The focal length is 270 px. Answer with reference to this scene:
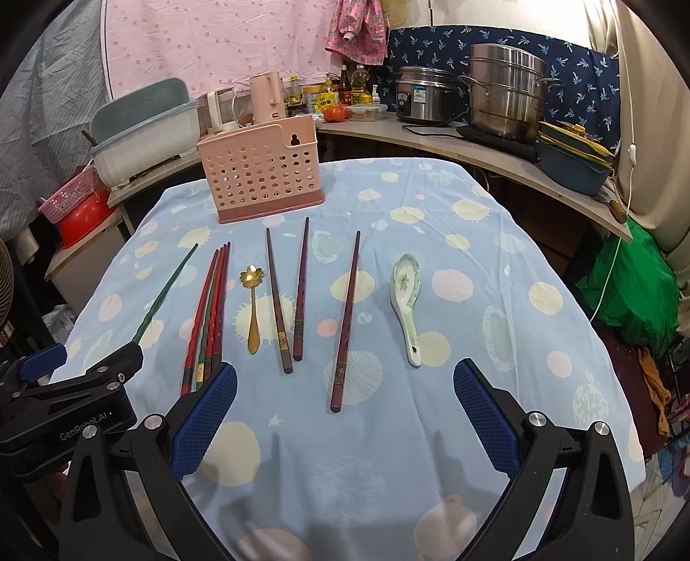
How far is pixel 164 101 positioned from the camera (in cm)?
63.2

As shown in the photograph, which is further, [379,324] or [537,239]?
[537,239]

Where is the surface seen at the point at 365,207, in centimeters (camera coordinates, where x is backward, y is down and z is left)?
(-39.9, -12.7, -2.9)

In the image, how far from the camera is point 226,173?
355 mm

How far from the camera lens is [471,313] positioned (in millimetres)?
236

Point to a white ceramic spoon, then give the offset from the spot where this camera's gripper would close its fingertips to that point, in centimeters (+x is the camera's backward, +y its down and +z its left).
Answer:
(406,302), offset (-12.5, -2.5, -5.6)

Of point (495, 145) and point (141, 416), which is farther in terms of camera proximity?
point (495, 145)

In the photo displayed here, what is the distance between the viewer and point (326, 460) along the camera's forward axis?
0.15 meters

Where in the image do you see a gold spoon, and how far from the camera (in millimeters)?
[252, 310], 260 millimeters

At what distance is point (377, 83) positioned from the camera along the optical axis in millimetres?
1185

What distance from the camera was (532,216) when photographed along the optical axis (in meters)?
0.61

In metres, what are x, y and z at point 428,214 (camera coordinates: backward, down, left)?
(-0.373, -0.112, -0.120)

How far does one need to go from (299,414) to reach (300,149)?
1.150 ft

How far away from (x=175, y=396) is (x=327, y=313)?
16.3 centimetres

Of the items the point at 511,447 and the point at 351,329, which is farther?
the point at 351,329

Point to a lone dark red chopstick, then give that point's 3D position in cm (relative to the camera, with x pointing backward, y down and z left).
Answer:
(346, 319), at (-24.1, 2.6, 0.0)

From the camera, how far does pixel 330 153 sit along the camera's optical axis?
1055 mm

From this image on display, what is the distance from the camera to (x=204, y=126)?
33.37 inches

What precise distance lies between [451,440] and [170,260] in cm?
41.2

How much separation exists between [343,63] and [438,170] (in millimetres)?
1167
